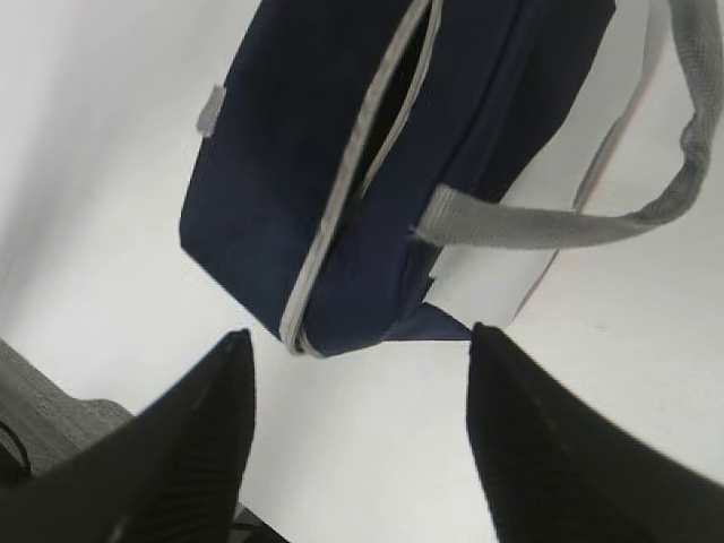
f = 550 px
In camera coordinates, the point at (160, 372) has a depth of 467 millimeters.
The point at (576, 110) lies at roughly 361 millimeters from the camera.
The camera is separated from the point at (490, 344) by 107 millimeters.
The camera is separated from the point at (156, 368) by 469 millimeters.
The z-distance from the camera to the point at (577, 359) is 344 millimeters.
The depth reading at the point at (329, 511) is 393 millimeters.
